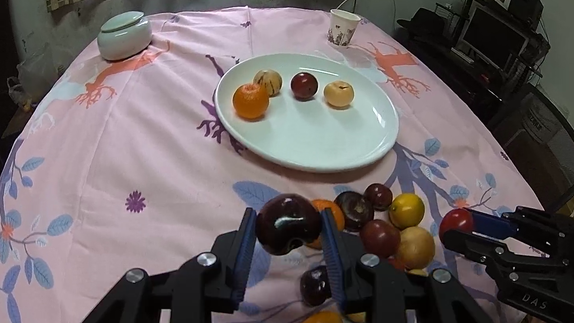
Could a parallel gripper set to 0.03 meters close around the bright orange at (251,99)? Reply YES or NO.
NO

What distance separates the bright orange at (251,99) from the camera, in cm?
29.4

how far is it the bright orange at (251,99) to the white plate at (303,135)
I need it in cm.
8.0

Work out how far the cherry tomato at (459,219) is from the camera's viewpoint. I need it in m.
0.146

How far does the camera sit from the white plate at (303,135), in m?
0.311

